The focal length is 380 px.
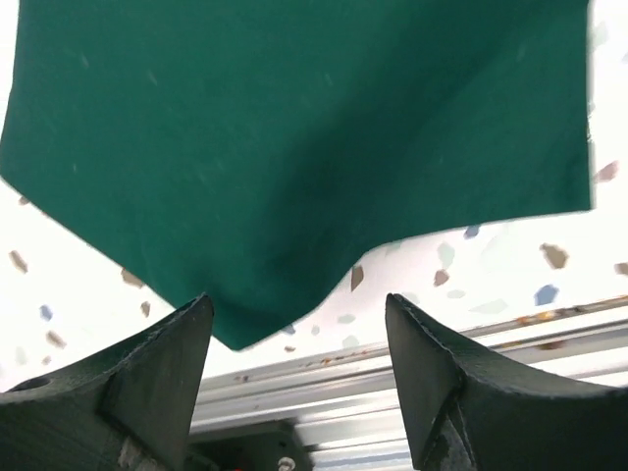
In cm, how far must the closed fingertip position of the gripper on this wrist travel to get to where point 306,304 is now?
5.8

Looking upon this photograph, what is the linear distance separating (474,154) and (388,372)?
6.11 inches

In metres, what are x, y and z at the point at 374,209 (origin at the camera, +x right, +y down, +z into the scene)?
(0.029, -0.016, 0.205)

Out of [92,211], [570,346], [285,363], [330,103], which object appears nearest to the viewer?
[330,103]

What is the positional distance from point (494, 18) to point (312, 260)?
14.1cm

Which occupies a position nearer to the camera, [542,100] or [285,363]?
[542,100]

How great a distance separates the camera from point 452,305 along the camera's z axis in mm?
237

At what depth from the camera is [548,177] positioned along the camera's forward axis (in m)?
0.198

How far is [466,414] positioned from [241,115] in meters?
0.135

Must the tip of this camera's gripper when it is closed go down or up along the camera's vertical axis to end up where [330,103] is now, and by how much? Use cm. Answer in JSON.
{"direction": "up", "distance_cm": 8.0}

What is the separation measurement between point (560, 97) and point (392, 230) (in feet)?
0.347

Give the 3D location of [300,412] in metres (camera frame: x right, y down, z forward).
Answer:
(-0.015, 0.133, 0.291)

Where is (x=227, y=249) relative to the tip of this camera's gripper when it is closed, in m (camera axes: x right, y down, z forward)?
(-0.036, -0.019, 0.034)

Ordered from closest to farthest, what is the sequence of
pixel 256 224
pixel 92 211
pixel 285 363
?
pixel 256 224
pixel 92 211
pixel 285 363

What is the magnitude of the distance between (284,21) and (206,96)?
4.4cm

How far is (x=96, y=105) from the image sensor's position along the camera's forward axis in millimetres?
177

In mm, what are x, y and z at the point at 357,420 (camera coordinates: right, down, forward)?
(28, 135, 283)

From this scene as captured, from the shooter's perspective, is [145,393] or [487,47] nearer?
[145,393]

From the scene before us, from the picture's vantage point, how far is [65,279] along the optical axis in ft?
0.937

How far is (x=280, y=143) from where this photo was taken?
16.0 centimetres

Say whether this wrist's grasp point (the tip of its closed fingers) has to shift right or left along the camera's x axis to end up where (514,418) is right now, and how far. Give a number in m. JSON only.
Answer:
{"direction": "right", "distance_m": 0.037}

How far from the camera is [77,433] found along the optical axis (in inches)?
2.50

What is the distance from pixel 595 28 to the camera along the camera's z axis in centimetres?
17.4

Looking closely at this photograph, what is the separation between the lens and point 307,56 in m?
0.148

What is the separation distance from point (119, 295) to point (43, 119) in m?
0.137

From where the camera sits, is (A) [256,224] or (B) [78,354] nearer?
(A) [256,224]

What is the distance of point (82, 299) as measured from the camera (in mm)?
290
